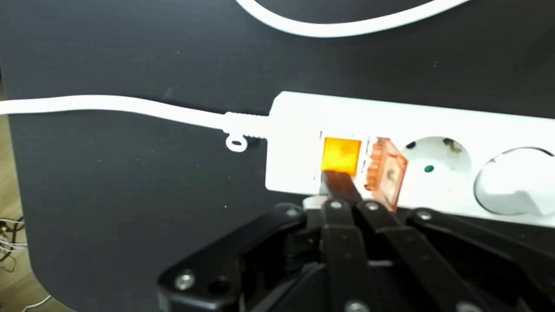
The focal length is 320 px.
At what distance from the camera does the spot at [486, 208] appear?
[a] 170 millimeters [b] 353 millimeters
a

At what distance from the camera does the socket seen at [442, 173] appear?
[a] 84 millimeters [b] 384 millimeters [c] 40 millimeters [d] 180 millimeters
d

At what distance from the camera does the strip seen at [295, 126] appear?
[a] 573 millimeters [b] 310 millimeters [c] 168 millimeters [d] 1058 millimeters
c

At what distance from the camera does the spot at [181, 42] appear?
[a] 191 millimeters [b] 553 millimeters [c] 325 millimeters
a

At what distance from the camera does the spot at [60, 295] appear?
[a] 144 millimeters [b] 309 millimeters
b

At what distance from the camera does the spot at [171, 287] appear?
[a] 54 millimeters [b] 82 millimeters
b

